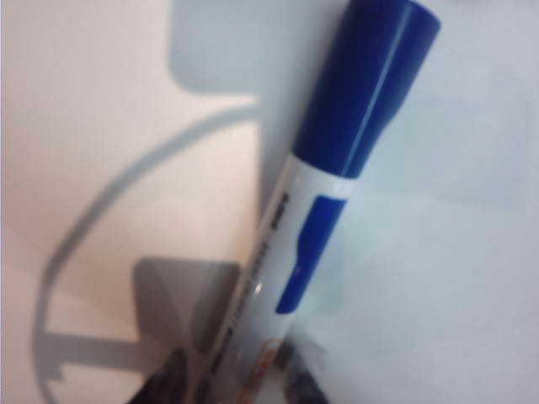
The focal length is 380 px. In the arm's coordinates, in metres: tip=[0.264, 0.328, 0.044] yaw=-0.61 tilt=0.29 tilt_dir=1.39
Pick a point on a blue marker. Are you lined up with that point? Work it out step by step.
Blue marker: pixel (384, 38)
Where the gripper would land: (238, 349)
Gap right in the picture ~ 0.028 m
Gap up in the picture ~ 0.071 m
Picture right, in the arm's axes = (cos(yaw), sin(yaw)) = (cos(-0.61), sin(-0.61)) = (0.820, -0.573)
Picture up, in the arm's axes = (-sin(yaw), cos(yaw)) = (0.573, 0.820)
Move = gap right * picture right + gap up * picture up = 0.028 * (0.820, -0.573) + 0.071 * (0.573, 0.820) = (0.064, 0.042) m
Goal = tip + move = (0.264, 0.328) + (0.064, 0.042) = (0.328, 0.370) m
Length of the move = sqrt(0.064**2 + 0.042**2) = 0.077 m
Lined up (within 0.02 m)? 0.077 >= 0.02, so no
